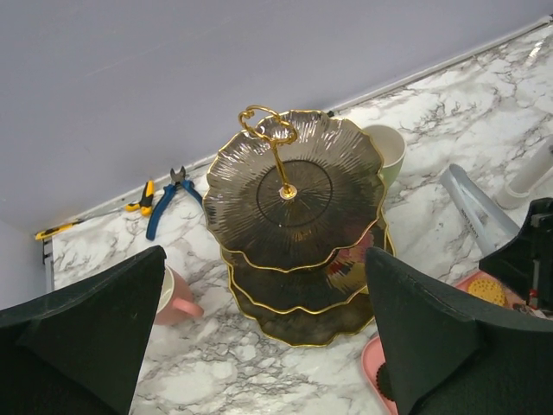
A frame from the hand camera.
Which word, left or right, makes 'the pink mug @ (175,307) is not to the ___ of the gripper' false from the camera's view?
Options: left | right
left
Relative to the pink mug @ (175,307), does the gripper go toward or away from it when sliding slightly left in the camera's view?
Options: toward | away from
toward
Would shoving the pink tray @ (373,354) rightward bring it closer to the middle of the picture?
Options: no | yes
no
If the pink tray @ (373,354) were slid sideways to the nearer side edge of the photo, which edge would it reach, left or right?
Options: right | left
right
